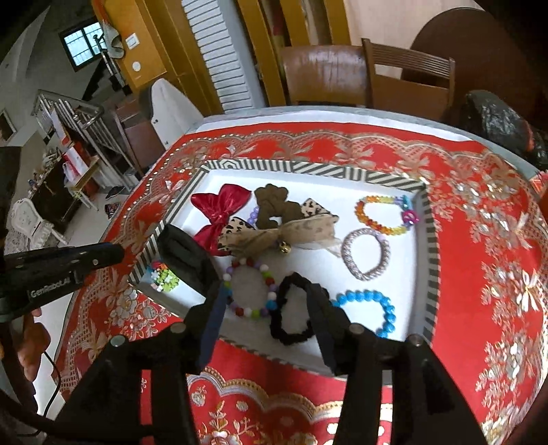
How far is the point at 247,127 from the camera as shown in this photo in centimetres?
44.0

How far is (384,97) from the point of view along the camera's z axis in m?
0.561

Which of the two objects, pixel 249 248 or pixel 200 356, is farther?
pixel 249 248

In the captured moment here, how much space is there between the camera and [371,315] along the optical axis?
0.566 ft

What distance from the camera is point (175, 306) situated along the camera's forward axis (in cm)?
22.4

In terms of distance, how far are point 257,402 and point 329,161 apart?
1.102 feet

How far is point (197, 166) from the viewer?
0.392 metres

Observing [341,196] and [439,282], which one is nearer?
[439,282]

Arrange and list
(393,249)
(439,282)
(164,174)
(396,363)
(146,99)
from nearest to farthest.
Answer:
(396,363) → (439,282) → (393,249) → (164,174) → (146,99)

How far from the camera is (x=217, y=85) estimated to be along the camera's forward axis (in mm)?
880

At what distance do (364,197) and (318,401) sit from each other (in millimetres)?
242

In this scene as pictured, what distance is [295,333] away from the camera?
182 millimetres

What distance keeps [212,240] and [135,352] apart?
19.0cm

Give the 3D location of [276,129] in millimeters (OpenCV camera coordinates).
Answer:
(25, -220, 404)

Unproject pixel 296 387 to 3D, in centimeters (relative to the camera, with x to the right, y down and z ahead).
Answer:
(2.9, 14.1, 15.3)

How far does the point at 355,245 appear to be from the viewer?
0.716 feet

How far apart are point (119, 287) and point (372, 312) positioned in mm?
347

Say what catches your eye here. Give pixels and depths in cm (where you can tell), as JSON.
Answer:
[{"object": "blue bead bracelet", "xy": [373, 308]}, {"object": "black pouch", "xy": [185, 257], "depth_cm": 22.0}, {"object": "black scrunchie", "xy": [291, 312], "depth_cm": 19.6}, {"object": "silver coil tie", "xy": [365, 253]}, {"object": "red bow", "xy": [219, 209], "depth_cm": 27.1}, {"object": "amber bead bracelet", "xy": [384, 214]}]
